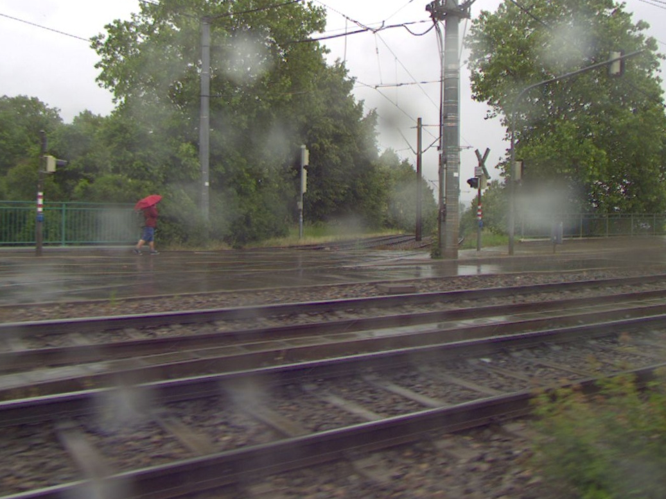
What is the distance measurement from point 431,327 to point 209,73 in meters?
21.8

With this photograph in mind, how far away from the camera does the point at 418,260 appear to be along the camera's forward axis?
18.4 m

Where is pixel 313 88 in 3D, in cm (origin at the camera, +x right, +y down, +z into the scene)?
(-105, -795, 3216)

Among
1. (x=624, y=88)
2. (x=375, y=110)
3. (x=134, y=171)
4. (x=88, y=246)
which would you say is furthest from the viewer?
(x=375, y=110)

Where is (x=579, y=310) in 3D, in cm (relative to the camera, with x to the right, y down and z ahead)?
(328, 78, 907)

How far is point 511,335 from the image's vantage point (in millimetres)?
7235

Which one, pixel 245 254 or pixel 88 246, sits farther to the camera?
pixel 245 254

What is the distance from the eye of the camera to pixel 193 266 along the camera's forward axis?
2256 centimetres

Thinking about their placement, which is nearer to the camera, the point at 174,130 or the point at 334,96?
the point at 174,130

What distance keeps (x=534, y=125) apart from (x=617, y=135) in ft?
14.0

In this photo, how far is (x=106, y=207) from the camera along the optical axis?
65.3ft

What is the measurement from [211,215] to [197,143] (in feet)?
8.93

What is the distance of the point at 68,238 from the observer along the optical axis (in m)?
19.6

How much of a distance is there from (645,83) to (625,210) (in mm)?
7018

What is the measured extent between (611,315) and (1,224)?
1755cm

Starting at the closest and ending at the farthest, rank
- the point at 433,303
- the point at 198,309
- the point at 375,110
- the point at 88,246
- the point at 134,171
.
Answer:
the point at 198,309 → the point at 433,303 → the point at 88,246 → the point at 134,171 → the point at 375,110

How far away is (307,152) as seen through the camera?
37789 mm

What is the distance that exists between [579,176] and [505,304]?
80.3 feet

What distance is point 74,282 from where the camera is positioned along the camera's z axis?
19693 millimetres

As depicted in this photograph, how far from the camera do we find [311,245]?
2895cm

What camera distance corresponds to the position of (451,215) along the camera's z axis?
20.4 metres

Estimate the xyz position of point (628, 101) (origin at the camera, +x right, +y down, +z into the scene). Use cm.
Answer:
(1622, -802, 3681)

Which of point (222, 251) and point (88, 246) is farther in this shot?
point (222, 251)
